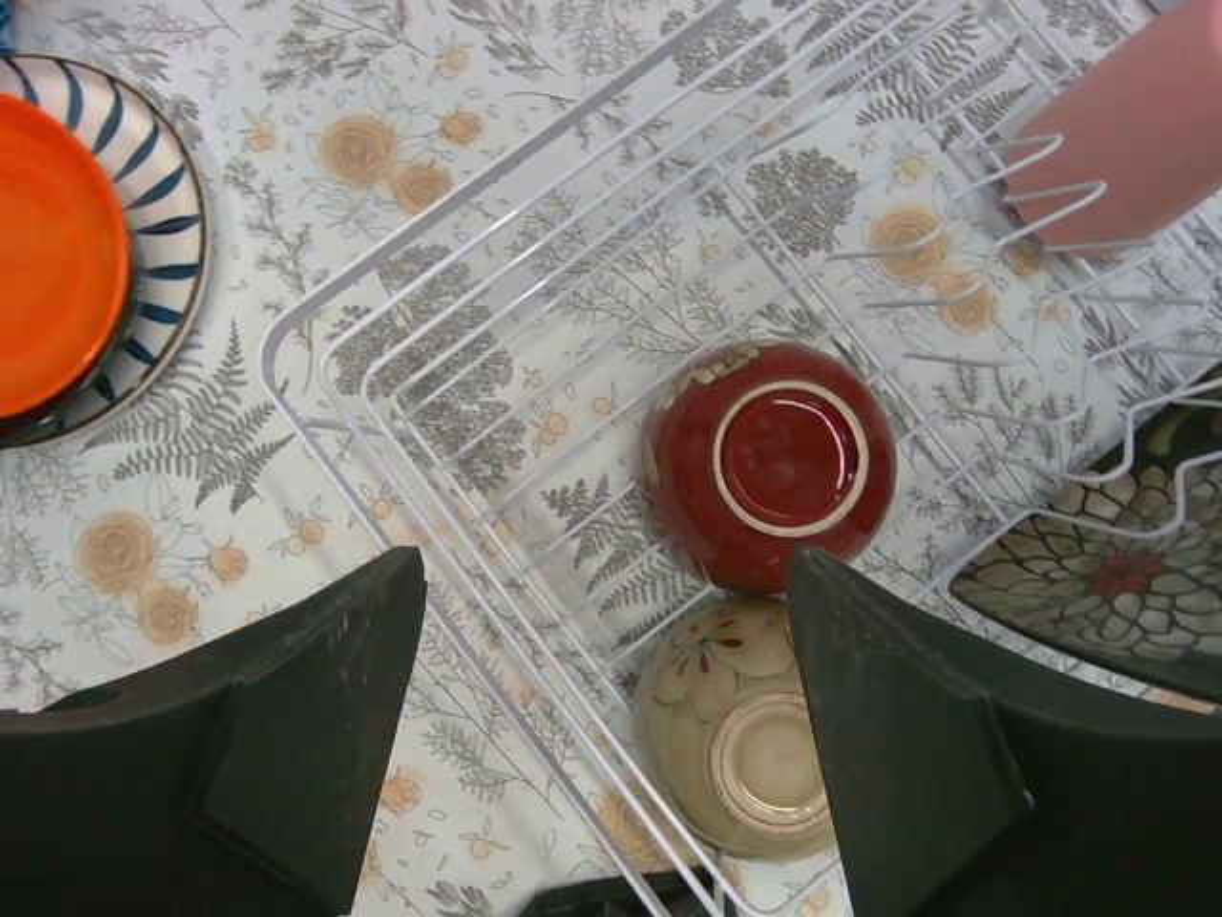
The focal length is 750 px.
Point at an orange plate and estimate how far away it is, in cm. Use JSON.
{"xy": [65, 253], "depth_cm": 35.5}
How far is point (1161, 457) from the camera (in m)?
0.327
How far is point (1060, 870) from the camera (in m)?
0.063
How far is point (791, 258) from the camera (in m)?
0.355
